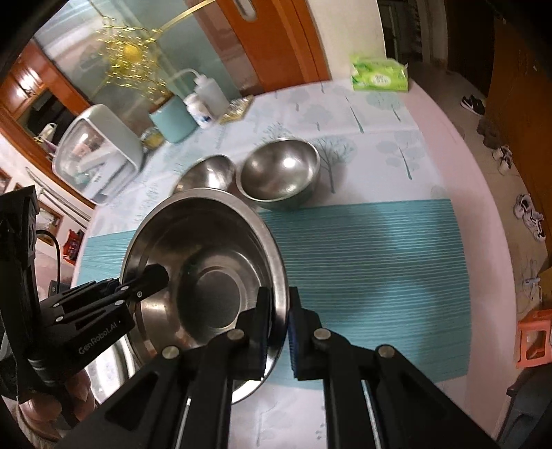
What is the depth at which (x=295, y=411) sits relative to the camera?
181 mm

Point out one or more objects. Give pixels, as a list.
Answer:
- teal striped band (380,249)

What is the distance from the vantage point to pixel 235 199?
123 mm

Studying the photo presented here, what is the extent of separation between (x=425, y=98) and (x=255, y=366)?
1.758 feet

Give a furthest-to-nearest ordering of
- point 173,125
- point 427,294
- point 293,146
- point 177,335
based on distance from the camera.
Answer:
point 173,125, point 293,146, point 427,294, point 177,335

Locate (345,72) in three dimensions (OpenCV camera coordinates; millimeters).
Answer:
(174, -419, 390)

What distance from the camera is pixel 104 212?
0.55m

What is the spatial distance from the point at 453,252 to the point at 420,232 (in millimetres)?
53

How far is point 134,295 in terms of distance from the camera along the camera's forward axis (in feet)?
0.42

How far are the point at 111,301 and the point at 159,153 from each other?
57.9cm

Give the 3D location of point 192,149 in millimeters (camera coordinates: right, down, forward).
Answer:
(-211, -222, 465)

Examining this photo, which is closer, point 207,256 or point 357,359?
point 357,359

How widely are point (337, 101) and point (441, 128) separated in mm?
221

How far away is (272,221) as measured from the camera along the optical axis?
0.965ft

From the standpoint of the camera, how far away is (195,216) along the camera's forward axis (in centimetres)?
14.9

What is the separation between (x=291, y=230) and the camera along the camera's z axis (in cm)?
27.8

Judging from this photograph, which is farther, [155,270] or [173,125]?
[173,125]

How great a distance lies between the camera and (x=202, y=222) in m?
0.15
